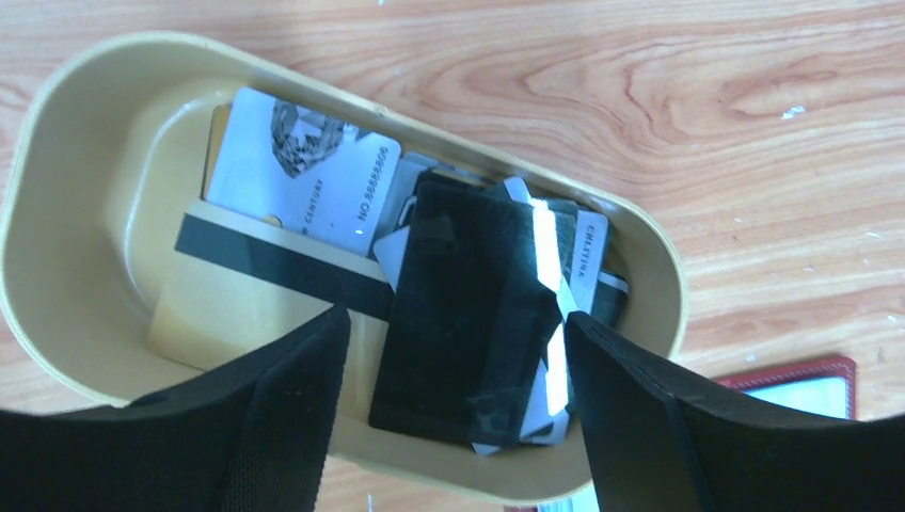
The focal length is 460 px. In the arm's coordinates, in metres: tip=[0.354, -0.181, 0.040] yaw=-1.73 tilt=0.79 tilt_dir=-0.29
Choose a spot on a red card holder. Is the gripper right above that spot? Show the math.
Red card holder: at (827, 367)
Where the gripper would land: (456, 314)
Offset right in the image ≈ 0.164 m
Offset up in the image ≈ -0.028 m
Image right, in the arm's axes = (cos(yaw), sin(yaw)) = (cos(-1.73), sin(-1.73)) = (-0.159, -0.987)
Image up, in the arm's axes = (-sin(yaw), cos(yaw)) = (0.987, -0.159)
Move = offset right × image right + offset up × image up = 0.164 × (-0.159, -0.987) + (-0.028) × (0.987, -0.159) = (-0.054, -0.157) m
New position = tip + move = (0.354, -0.181) + (-0.054, -0.157) = (0.300, -0.338) m
Length of the move = √((-0.054)² + (-0.157)²) = 0.166 m
Lined up (within 0.02 m)? 0.166 ≥ 0.02, so no
